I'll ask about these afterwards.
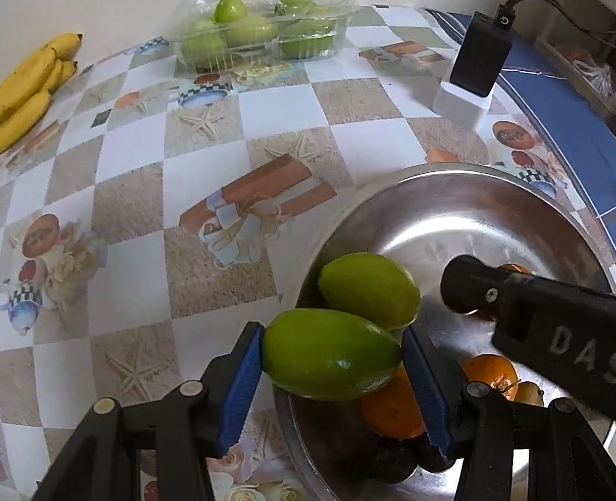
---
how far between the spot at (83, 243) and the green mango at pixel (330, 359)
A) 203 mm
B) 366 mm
A

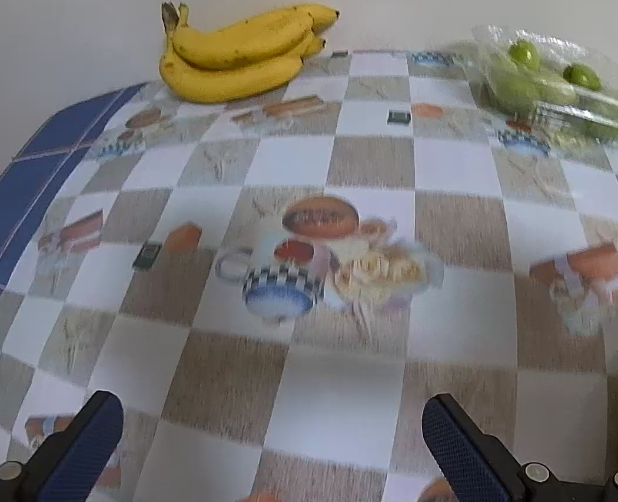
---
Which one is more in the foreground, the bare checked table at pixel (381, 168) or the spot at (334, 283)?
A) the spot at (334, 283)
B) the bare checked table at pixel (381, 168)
A

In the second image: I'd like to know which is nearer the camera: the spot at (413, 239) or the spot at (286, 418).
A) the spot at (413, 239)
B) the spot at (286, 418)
B

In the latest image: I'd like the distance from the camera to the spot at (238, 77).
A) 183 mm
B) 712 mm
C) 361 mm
C

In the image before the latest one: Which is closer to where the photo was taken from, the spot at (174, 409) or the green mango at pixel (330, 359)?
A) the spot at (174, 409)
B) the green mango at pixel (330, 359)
A

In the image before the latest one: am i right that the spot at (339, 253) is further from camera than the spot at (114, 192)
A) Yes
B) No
B

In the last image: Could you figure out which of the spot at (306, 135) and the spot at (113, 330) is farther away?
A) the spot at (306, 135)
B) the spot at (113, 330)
A

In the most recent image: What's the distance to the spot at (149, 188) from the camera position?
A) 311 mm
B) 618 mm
A

